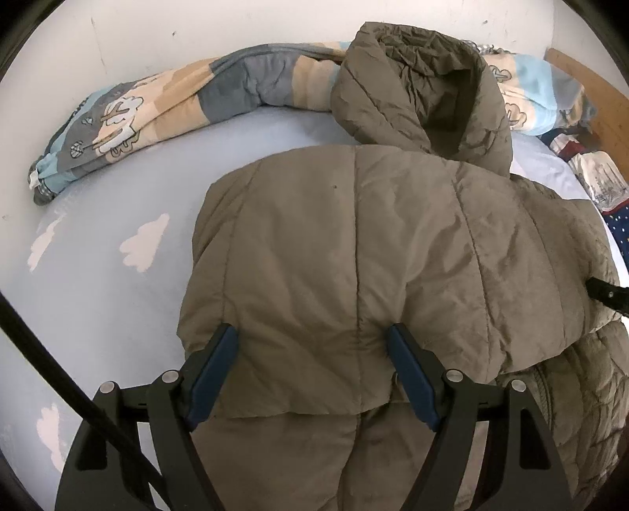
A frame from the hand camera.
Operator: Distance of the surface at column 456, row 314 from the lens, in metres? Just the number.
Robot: 0.102
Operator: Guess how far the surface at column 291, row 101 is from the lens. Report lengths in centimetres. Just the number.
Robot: 39.0
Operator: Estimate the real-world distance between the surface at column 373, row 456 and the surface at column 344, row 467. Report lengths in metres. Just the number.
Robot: 0.017
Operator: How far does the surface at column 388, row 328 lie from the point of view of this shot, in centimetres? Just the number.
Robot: 10.9
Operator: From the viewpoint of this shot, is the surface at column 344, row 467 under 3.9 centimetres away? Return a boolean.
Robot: False
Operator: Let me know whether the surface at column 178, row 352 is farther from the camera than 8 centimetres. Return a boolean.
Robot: True
